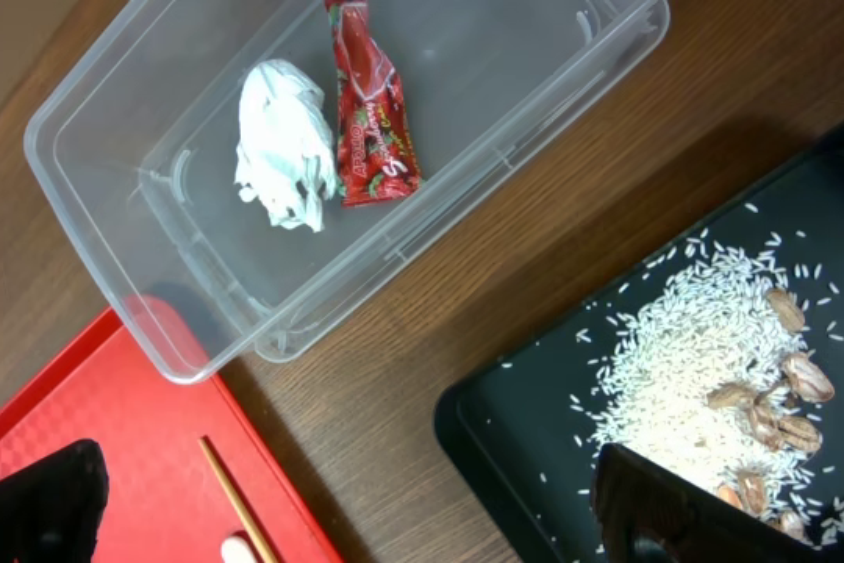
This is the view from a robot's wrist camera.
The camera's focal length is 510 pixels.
Operator: Could you check which is nearer to the camera, the white tissue or the red tray?
Robot: The white tissue
Operator: narrower than 40 mm, the white tissue?
Robot: No
Operator: Give me a length estimate for the white tissue.
Robot: Around 100 mm
Operator: Estimate depth: the wooden chopstick.
Robot: Around 353 mm
